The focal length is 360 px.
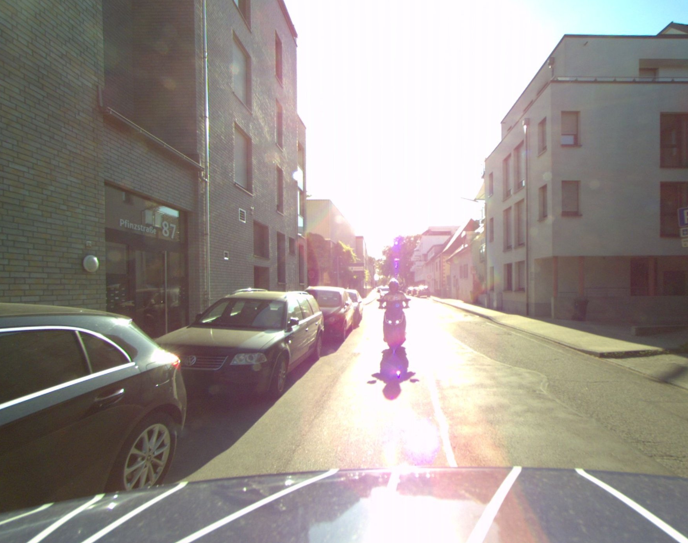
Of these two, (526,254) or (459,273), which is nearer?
(526,254)

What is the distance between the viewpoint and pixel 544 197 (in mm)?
14970

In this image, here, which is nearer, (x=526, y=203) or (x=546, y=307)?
(x=546, y=307)

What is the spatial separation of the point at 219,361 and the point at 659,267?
19311 mm

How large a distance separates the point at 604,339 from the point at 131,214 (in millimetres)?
13473

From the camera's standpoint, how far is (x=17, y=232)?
5519 millimetres

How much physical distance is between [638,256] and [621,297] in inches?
102

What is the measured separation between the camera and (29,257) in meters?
5.65

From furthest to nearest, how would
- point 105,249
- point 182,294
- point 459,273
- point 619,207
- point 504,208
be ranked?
point 459,273
point 504,208
point 619,207
point 182,294
point 105,249

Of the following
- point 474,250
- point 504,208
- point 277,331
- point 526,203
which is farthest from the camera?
point 474,250

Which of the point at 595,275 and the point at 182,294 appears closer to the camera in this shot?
the point at 182,294

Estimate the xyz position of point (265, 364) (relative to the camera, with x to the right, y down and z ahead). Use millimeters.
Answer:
(-996, 1239, 4872)

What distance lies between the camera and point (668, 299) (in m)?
13.1

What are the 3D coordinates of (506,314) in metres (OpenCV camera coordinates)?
(8.53, 2.27, 17.35)

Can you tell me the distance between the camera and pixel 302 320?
23.0ft

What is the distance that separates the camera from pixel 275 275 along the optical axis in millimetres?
15437

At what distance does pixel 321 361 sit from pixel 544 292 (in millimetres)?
12131

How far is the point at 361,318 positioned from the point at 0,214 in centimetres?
1343

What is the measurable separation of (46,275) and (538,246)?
630 inches

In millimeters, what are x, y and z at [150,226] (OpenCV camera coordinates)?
(-5673, -1308, 11829)

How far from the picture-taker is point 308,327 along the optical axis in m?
7.11

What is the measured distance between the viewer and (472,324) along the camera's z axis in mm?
14799

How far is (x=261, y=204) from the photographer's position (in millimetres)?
14111
